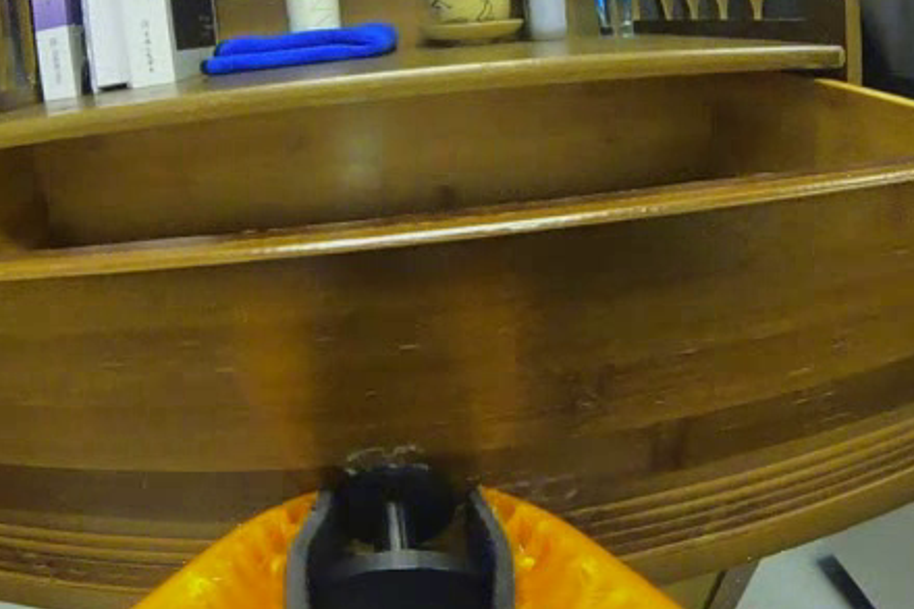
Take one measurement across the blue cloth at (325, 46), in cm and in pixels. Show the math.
Physical size ≈ 14.8 cm
Endpoints: (205, 59), (397, 39)
Apparent size = √((397 - 205)² + (59 - 39)²) = 193 px
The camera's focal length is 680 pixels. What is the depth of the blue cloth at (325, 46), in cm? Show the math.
Depth = focal length × physical size / apparent size = 680 × 14.8 / 193 = 52.1 cm
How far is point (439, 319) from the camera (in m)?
0.138
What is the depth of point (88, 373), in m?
0.139
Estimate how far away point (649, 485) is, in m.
0.158
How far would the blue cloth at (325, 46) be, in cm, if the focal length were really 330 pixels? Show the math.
Depth = focal length × physical size / apparent size = 330 × 14.8 / 193 = 25.3 cm
